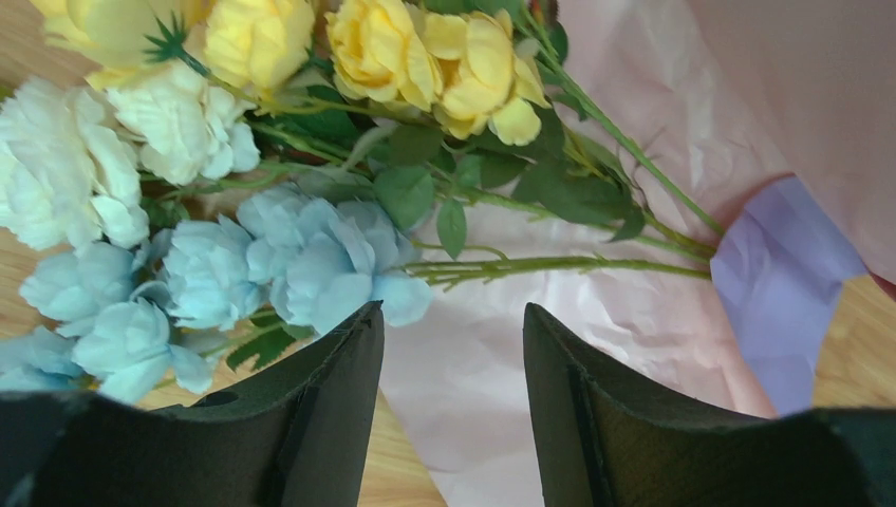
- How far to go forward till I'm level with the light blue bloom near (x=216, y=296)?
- Approx. 1.1 in.
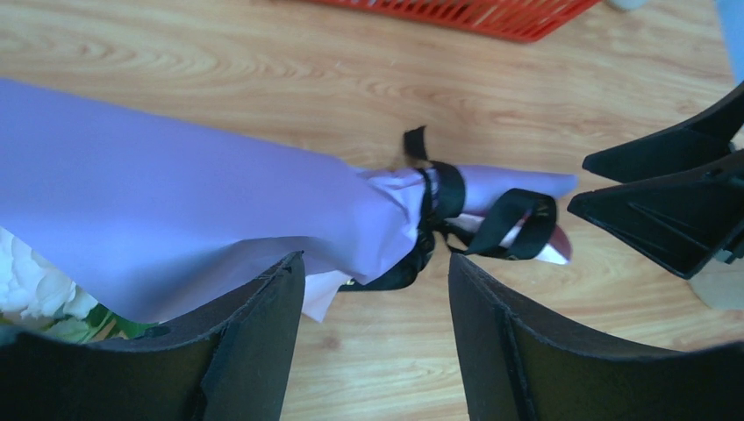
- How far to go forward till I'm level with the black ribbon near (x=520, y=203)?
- Approx. 5.0 in.
